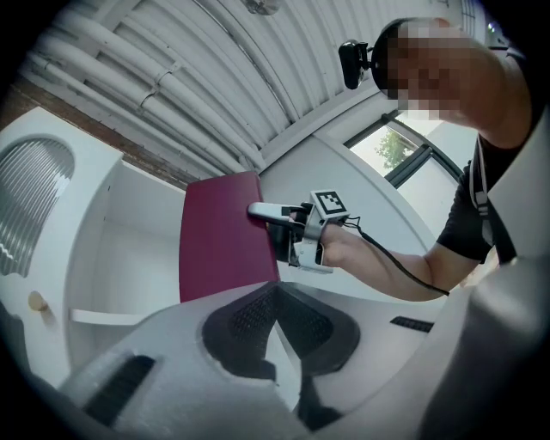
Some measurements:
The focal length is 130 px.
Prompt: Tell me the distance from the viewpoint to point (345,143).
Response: 1334 mm.

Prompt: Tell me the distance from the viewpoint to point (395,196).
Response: 711 mm.

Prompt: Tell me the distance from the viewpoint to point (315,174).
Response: 1094 mm.

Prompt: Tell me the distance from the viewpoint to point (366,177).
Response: 861 mm.

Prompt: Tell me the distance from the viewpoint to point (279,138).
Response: 1273 mm.

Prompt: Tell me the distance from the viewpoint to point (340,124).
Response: 1111 mm.

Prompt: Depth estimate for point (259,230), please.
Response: 212 mm.

